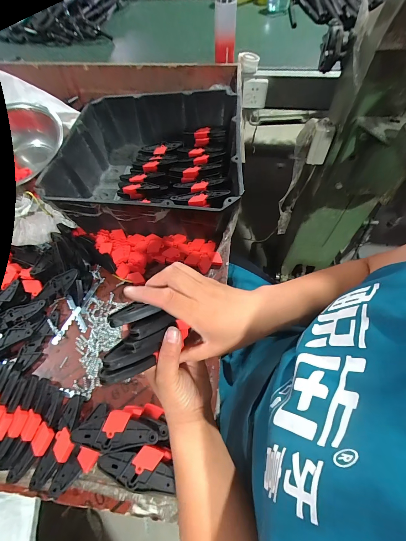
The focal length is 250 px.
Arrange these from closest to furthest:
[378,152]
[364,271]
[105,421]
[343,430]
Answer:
[343,430], [364,271], [105,421], [378,152]

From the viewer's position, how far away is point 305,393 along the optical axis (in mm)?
187

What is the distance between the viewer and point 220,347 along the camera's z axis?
0.259 metres

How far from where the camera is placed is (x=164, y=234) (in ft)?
2.009

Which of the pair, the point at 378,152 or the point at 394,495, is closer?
the point at 394,495

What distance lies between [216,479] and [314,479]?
0.497 ft

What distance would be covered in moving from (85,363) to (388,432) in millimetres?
465

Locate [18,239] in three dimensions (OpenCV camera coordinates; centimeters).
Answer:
(-43.3, -7.4, 57.7)

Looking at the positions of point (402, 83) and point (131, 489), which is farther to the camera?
point (402, 83)

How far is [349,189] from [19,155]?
37.27 inches

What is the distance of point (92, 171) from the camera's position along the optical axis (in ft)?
2.397

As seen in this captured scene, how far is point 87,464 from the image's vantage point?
37.8 cm

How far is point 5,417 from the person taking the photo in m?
0.392

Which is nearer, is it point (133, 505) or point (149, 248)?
point (133, 505)

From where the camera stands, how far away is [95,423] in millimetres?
365

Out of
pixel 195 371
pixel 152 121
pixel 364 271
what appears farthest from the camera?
pixel 152 121

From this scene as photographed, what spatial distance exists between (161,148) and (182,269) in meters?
0.609

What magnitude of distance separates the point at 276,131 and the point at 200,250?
2174 millimetres

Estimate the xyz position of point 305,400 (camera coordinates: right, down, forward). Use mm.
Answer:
(76, 97, 183)

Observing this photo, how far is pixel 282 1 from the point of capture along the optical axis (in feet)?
4.391

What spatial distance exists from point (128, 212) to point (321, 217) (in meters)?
0.647

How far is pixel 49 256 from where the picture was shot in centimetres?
57.6

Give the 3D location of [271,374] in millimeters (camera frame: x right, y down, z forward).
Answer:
(88, 134, 318)
